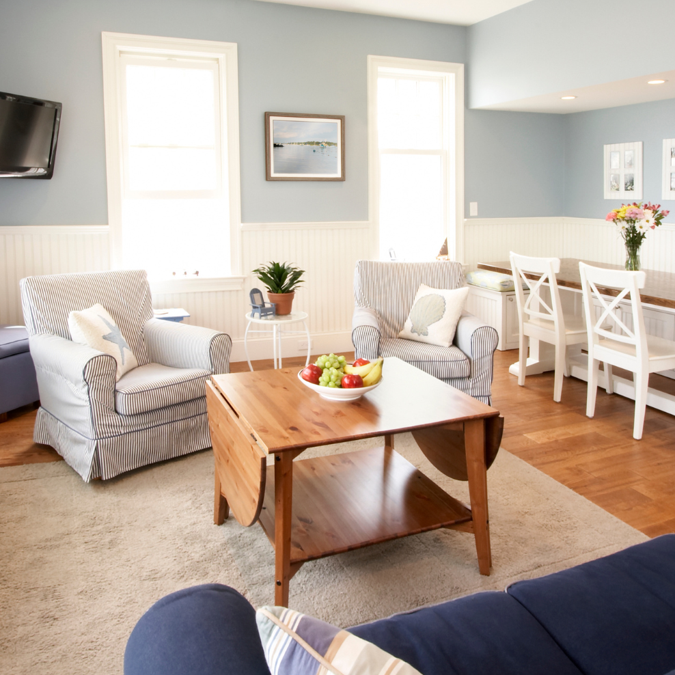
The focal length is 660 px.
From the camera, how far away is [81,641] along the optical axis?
6.31 ft

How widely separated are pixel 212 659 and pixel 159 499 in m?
1.92

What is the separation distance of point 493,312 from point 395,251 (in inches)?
37.9

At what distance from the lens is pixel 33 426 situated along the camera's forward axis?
148 inches

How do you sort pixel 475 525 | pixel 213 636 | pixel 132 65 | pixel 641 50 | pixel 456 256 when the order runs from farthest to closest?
1. pixel 456 256
2. pixel 132 65
3. pixel 641 50
4. pixel 475 525
5. pixel 213 636

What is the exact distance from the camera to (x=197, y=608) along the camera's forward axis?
3.75 ft

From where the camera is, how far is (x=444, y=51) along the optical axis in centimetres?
535

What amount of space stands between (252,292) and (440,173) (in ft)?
7.82

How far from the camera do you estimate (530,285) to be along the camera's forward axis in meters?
4.30

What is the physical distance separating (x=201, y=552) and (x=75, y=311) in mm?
1596

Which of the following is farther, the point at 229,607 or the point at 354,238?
the point at 354,238

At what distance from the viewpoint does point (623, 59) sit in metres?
3.97

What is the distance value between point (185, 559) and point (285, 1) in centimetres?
397

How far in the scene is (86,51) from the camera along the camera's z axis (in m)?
4.33

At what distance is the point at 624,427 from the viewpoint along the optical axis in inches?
144

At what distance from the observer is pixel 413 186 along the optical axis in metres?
5.53

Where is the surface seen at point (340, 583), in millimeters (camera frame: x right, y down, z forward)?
(10, 823, 2218)

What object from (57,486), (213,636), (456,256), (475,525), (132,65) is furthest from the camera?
(456,256)

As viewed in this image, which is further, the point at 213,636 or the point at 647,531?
the point at 647,531

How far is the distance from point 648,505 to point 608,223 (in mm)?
3389

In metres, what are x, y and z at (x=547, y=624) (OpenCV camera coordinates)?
(0.42, 0.57, 1.32)

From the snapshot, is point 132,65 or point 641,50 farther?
point 132,65

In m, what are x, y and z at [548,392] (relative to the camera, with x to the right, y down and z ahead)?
(1.38, 0.36, 4.33)
